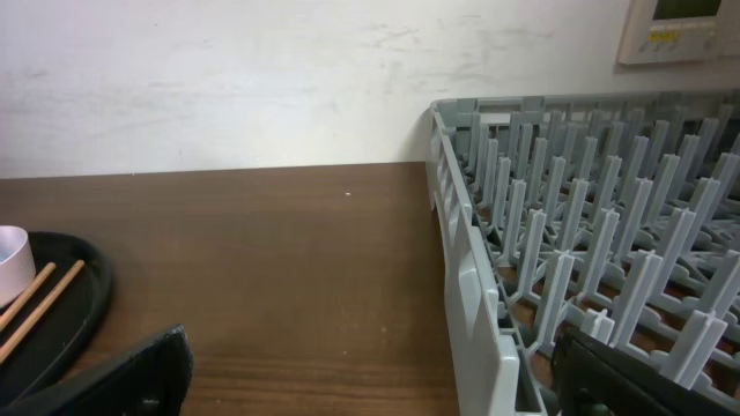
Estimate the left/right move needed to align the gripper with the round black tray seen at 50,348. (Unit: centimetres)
From here, 26.6 centimeters left.
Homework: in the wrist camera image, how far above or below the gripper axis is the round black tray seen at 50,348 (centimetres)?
16.6 centimeters down relative to the gripper axis.
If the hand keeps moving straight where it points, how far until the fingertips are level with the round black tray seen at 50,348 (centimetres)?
Around 16.0 centimeters forward.
